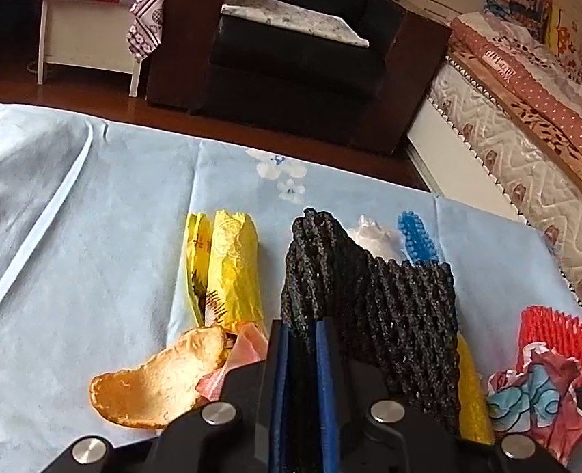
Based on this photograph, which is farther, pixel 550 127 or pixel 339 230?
pixel 550 127

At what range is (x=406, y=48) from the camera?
124.7 cm

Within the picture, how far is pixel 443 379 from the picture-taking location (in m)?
0.136

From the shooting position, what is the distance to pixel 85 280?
0.719 ft

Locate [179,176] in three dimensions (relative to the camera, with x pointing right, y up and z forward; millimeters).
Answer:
(-82, 44, 301)

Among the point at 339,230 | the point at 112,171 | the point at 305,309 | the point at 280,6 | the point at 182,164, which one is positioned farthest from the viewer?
the point at 280,6

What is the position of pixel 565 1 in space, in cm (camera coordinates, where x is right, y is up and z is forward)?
(145.6, 125.1, 162.9)

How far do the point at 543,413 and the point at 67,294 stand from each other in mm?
266

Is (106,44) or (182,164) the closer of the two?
(182,164)

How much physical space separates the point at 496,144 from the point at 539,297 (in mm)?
838

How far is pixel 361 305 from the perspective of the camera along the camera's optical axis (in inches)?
5.79

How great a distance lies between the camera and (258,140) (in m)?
1.352

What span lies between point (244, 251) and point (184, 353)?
7.6 centimetres

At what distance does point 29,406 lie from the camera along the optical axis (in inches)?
6.21

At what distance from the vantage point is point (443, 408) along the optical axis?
13.0 centimetres

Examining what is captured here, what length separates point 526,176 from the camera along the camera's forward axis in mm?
921

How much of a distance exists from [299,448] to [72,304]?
0.523ft
